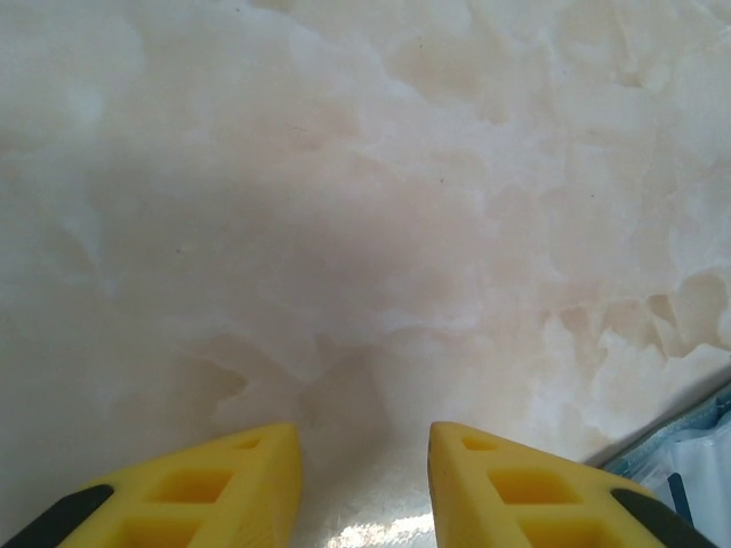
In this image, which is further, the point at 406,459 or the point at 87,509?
the point at 406,459

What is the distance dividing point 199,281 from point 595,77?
0.407 feet

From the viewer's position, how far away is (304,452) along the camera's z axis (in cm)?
9.4

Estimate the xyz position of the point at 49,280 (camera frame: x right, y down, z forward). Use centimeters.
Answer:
(-5.4, 0.0, 7.8)

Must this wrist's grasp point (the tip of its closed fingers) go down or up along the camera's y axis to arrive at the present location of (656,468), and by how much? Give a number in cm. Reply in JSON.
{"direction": "down", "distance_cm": 2.2}

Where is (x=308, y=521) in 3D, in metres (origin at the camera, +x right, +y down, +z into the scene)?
(-0.010, 0.052, 0.095)

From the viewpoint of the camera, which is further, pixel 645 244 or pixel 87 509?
pixel 645 244

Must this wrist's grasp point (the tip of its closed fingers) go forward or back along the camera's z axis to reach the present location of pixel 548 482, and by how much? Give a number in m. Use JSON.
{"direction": "back", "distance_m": 0.024}

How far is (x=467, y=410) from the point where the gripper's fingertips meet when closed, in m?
0.031

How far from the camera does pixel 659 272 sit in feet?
0.455

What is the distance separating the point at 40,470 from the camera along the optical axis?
77 mm

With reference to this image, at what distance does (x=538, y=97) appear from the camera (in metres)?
0.121

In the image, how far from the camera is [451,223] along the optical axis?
110mm

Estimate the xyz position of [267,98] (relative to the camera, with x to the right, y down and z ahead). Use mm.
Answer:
(-19, -37, 93)

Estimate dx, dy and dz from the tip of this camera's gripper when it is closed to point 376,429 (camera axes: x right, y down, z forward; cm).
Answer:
(0.3, 0.0, 0.7)

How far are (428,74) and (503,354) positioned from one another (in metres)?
0.072

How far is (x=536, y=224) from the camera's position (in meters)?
0.120

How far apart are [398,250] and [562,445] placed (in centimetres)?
7.3

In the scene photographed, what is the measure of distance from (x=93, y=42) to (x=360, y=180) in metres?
0.057

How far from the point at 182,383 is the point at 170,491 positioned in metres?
0.021

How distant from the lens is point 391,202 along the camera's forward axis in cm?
10.3

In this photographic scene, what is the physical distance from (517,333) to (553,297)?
0.051ft

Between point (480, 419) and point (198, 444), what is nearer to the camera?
point (198, 444)

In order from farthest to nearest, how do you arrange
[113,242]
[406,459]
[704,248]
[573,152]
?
[704,248] > [573,152] > [406,459] > [113,242]

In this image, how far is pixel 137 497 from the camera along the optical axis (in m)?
0.062

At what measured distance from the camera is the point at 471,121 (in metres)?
0.112

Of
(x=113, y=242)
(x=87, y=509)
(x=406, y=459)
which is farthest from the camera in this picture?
(x=406, y=459)
